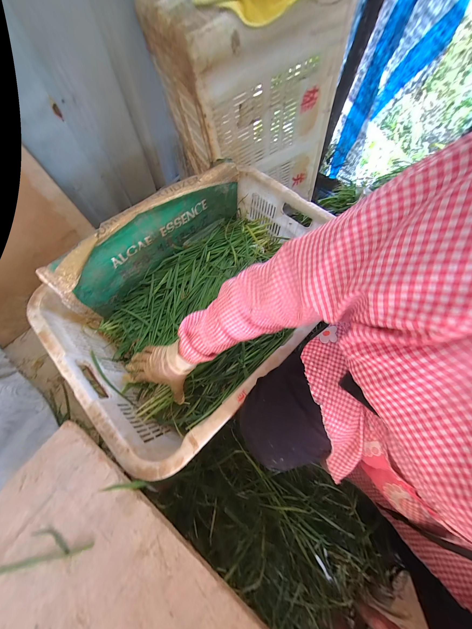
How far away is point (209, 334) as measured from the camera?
0.345 metres

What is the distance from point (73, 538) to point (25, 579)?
6.0cm

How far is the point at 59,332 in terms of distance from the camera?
1.373 feet

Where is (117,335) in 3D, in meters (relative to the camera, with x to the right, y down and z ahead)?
(-0.333, 0.058, 0.572)

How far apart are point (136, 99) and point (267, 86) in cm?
53.0

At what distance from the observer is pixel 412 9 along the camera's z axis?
487 mm

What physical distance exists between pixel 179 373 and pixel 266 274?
0.255 metres

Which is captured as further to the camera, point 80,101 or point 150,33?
point 80,101

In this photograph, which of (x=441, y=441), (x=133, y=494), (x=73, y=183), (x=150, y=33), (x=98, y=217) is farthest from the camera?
(x=98, y=217)

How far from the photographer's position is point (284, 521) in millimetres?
430

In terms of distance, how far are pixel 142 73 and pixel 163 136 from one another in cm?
20.1

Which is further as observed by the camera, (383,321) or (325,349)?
(325,349)

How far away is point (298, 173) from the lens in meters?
0.743

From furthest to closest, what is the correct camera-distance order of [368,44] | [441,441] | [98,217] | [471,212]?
[98,217]
[368,44]
[441,441]
[471,212]

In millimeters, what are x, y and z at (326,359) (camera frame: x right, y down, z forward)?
(133, 66, 300)

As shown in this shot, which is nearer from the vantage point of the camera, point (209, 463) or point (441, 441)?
point (441, 441)

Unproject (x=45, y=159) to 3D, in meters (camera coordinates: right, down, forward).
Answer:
(-0.584, -0.475, 0.623)

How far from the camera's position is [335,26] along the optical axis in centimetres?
44.4

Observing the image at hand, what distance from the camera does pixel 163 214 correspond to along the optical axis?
1.702 ft

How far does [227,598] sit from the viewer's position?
0.807 ft

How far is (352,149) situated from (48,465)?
4.018ft

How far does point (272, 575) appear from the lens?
0.433 meters

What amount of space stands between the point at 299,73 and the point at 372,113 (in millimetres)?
389
